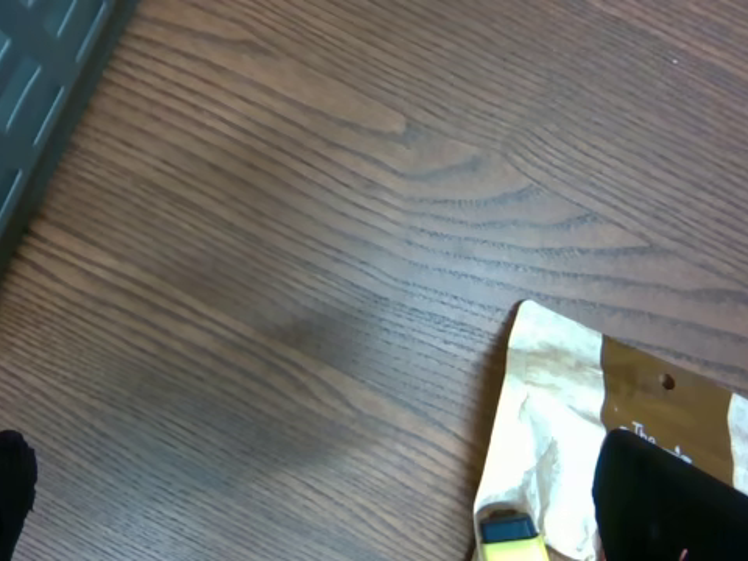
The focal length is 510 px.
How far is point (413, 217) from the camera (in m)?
0.240
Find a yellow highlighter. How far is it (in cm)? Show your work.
Pixel: (515, 527)
Edges: (479, 536), (539, 536)
Apparent span = 539 - 479 = 60 px
Real span ≈ 2.4 cm
Depth = focal length × real span / apparent span = 510 × 2.4 / 60 = 20.4 cm
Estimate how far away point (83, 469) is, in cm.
23.9
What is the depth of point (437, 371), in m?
0.240
